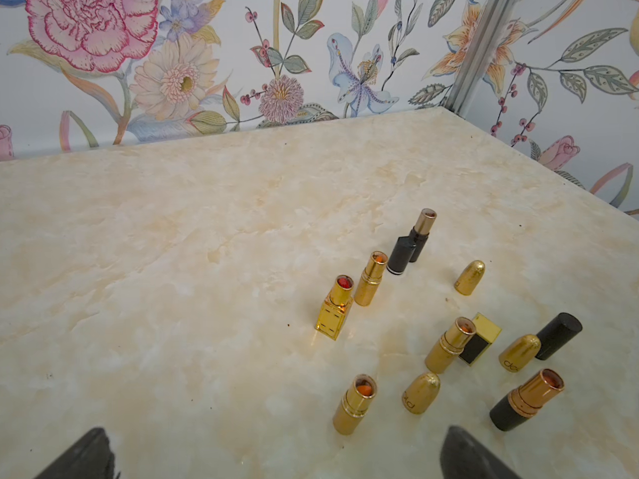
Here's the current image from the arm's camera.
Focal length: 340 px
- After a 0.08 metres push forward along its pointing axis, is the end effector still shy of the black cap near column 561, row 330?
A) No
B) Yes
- B
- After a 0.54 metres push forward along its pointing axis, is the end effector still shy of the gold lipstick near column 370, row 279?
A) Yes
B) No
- B
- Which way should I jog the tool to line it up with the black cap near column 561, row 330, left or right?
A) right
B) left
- A
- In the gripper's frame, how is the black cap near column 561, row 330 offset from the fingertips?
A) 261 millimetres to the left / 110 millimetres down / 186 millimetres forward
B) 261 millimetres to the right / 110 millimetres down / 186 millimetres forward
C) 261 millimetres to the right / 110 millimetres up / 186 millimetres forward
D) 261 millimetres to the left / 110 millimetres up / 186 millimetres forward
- B
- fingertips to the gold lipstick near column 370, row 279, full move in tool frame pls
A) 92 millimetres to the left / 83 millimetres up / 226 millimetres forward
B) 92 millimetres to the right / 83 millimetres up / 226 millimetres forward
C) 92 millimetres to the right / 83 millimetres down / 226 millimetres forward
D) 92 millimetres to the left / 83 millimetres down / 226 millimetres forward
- C
